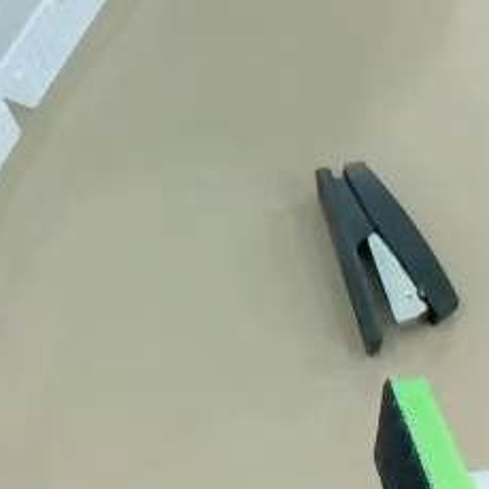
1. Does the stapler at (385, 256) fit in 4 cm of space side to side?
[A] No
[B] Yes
[A] No
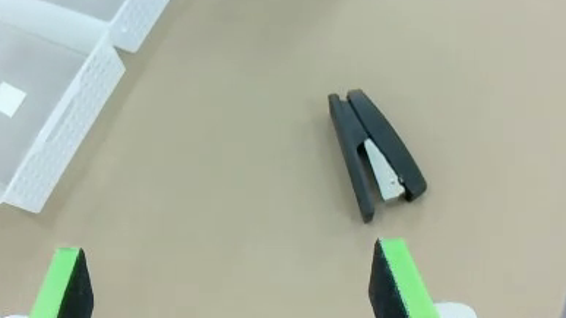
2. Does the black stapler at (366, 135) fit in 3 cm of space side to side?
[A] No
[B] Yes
[A] No
